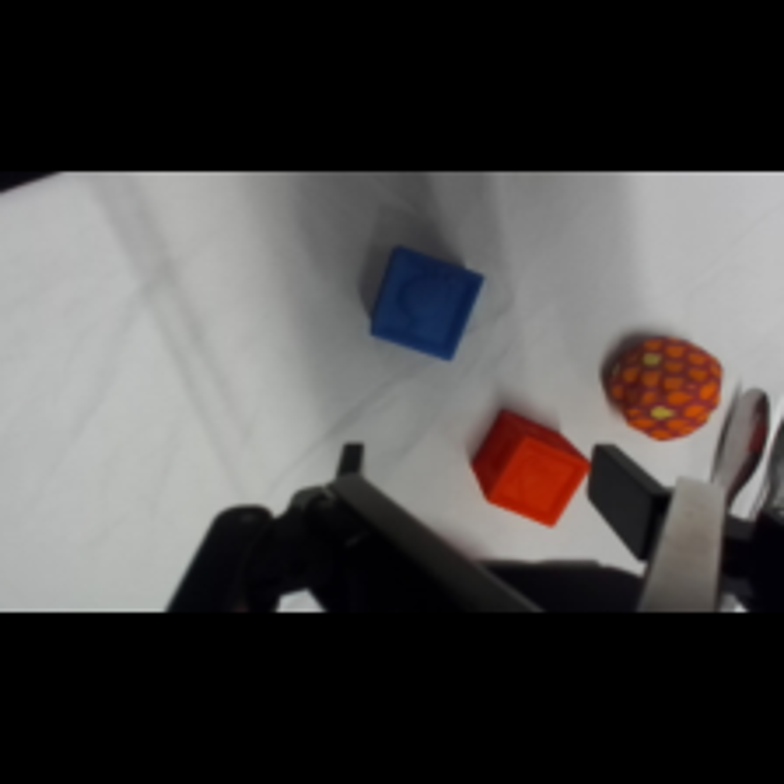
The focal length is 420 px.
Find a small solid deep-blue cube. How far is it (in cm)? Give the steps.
Pixel: (425, 302)
Edge pixels: (410, 348), (439, 261)
Size in pixels = √((439 − 410)² + (348 − 261)²) = 92 px
Actual size ≈ 5.5 cm
Distance from the camera = focal length × actual size ÷ size in pixels = 420 × 5.5 ÷ 92 = 25.1 cm
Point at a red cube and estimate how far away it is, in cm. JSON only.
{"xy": [523, 467], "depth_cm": 29.4}
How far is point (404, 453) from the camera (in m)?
0.341
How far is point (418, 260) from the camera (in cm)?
25.5
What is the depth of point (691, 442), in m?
0.348
